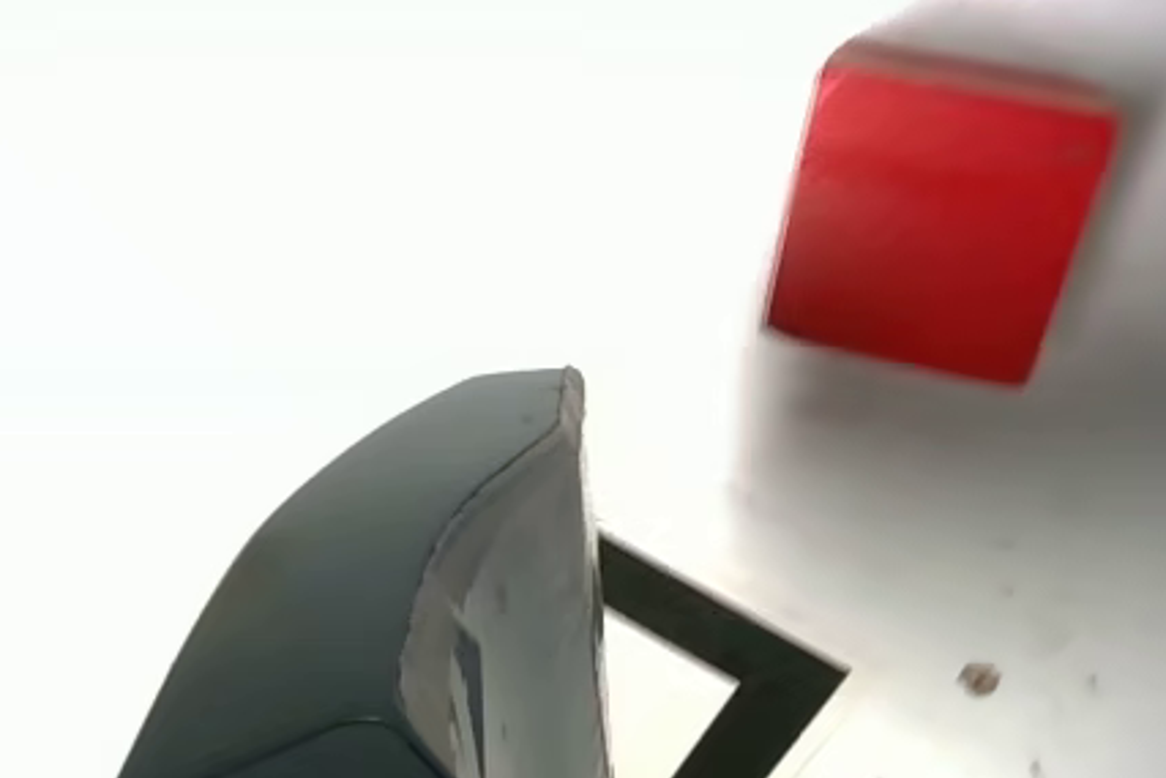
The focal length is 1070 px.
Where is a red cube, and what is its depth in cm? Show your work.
Location: (943, 214)
Endpoints: (791, 177), (1079, 243)
Size in pixels = √((1079 - 791)² + (243 - 177)²) = 295 px
True size ≈ 4.1 cm
Distance = focal length × true size / size in pixels = 1070 × 4.1 / 295 = 14.9 cm
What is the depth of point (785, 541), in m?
0.225
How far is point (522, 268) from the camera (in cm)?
21.6
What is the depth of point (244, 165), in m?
0.225
